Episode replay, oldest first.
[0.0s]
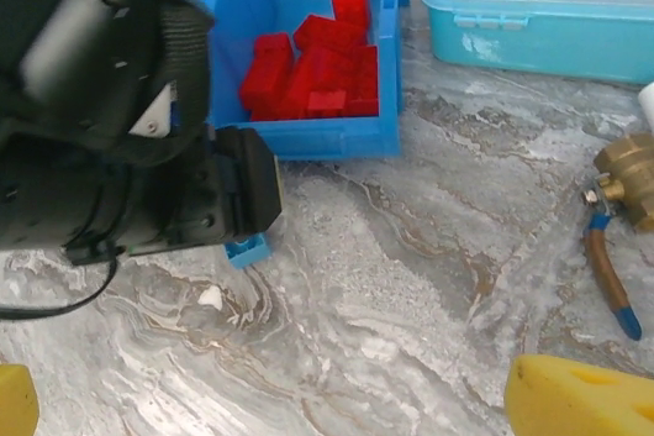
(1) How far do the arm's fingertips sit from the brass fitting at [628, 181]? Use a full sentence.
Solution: From the end effector fingertips to the brass fitting at [628, 181] it is 314 millimeters.
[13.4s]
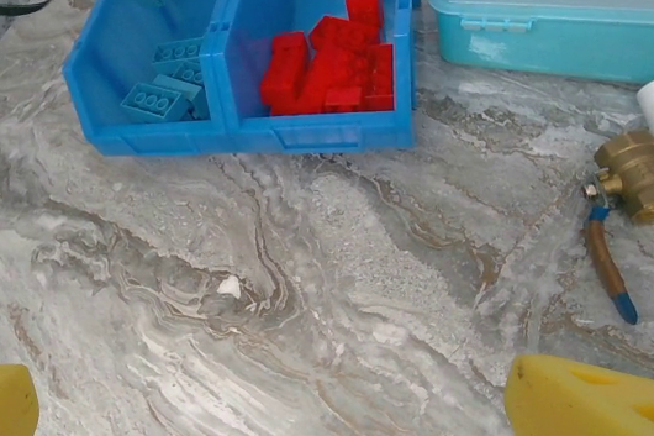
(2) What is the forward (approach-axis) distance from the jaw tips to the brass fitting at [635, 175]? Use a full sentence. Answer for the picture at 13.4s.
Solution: Measured along the approach axis, the fingertips are short of the brass fitting at [635, 175] by 222 millimeters.
